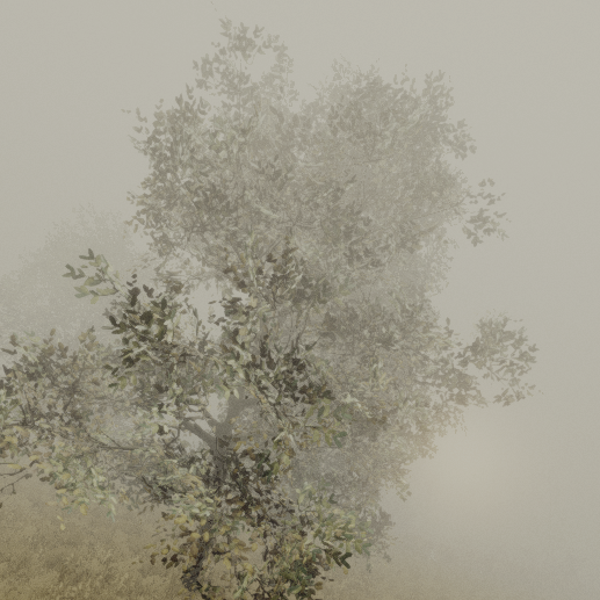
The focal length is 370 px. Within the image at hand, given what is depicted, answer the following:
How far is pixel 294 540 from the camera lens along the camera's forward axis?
5.89 metres

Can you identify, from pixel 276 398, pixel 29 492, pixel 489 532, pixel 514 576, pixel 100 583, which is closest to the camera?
pixel 276 398

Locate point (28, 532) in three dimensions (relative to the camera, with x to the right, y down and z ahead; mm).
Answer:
(-7009, 5999, 9175)

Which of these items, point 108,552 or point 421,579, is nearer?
point 108,552

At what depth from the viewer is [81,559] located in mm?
8414

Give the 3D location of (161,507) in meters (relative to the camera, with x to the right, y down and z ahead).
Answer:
(-6.73, 10.14, 17.38)

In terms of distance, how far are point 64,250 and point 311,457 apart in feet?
67.7

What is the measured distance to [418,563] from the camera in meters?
23.9

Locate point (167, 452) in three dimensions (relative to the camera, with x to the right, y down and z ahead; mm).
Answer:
(-3116, 3594, 8508)

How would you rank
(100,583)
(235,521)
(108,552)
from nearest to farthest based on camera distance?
(235,521) → (100,583) → (108,552)

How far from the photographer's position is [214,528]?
6.23 metres

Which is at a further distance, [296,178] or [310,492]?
[296,178]

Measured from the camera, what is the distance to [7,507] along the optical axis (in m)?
11.3

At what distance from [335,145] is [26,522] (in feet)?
40.8

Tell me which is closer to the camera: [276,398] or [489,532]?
[276,398]

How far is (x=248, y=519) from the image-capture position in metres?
6.70

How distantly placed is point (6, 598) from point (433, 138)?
42.3 feet

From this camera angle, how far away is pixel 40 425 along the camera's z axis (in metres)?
7.28

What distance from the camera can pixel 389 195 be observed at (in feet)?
32.5

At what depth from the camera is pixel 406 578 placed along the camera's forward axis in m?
19.8
